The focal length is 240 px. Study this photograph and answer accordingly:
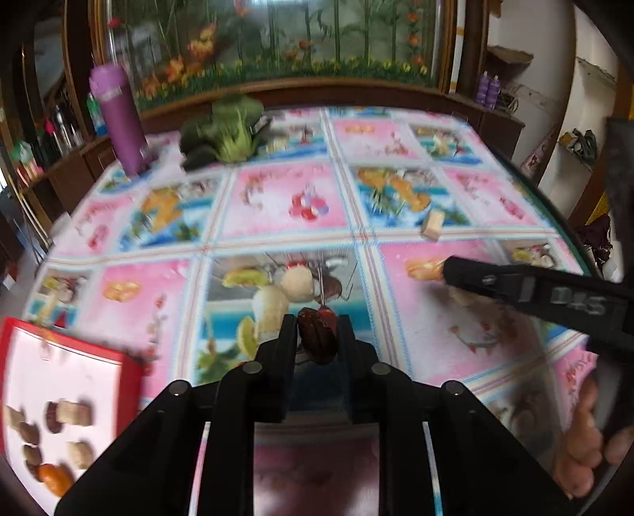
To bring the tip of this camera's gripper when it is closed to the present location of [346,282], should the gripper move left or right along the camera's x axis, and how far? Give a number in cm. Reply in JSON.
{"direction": "right", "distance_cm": 2.5}

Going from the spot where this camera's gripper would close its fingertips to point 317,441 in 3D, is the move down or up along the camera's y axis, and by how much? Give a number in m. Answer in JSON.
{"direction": "down", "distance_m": 0.068}

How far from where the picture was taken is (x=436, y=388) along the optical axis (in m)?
0.07

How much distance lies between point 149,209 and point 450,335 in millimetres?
347

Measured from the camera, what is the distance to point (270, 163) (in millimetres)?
304

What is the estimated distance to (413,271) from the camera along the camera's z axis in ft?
0.62

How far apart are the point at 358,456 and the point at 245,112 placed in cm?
37.1

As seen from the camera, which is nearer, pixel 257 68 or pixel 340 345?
pixel 340 345

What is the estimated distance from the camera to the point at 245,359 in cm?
14.6

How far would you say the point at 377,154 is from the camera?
321 mm

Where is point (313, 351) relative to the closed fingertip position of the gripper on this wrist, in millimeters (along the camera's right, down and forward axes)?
(0, 12, -10)

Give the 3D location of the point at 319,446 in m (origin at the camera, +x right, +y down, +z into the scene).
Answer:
(0.003, 0.105, 0.110)

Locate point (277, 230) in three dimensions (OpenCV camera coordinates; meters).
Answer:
(-0.033, -0.029, 0.220)

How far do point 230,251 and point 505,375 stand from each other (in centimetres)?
24.9

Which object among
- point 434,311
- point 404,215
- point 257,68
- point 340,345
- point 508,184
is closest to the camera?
point 340,345

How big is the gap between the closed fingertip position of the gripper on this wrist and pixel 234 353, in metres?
0.06

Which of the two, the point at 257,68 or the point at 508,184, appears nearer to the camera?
the point at 508,184

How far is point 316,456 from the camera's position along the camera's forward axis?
10.6cm

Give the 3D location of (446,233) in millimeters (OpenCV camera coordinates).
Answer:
(132, -28, 217)

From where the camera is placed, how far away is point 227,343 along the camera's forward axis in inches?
5.99

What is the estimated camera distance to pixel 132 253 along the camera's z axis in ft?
0.68

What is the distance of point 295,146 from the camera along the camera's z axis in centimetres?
33.9

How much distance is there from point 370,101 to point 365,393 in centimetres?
124.0

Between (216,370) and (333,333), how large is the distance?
0.08m

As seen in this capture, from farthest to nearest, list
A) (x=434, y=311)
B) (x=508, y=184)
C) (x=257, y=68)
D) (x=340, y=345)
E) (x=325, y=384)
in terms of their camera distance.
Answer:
(x=257, y=68) > (x=508, y=184) > (x=434, y=311) > (x=325, y=384) > (x=340, y=345)

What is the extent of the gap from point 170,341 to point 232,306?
0.06 m
